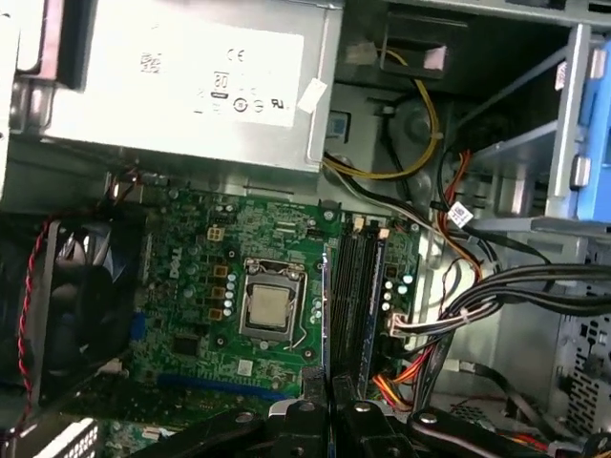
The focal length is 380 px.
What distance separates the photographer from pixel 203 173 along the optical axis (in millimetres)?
267

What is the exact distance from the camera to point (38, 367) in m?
0.177

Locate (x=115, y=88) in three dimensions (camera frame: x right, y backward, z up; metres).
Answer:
(-0.088, -0.176, 0.068)

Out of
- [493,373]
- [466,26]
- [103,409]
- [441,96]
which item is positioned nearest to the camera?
[466,26]

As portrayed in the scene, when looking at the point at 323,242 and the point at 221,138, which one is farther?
the point at 323,242

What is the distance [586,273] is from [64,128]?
29.1 cm

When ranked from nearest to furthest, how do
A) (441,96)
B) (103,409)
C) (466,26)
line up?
1. (466,26)
2. (103,409)
3. (441,96)

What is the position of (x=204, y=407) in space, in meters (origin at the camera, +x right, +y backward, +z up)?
(-0.073, -0.279, -0.130)

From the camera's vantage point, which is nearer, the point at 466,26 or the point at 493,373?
the point at 466,26

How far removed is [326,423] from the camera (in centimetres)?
10.4

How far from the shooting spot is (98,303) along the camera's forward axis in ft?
0.742

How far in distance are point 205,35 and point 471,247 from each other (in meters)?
0.266

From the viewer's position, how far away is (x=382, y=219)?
1.040 feet

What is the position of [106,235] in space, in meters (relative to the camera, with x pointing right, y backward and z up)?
(-0.123, -0.235, -0.001)

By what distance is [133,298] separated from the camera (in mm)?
269

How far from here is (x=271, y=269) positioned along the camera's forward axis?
0.315 metres

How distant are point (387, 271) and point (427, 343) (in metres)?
0.068

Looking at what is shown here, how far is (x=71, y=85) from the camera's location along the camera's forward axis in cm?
17.5

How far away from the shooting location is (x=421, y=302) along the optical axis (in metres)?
0.328

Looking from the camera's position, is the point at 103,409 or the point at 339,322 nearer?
the point at 103,409

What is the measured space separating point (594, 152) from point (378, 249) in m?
0.160

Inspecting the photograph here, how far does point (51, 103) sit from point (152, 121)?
1.92 inches

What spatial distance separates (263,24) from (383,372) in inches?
10.03
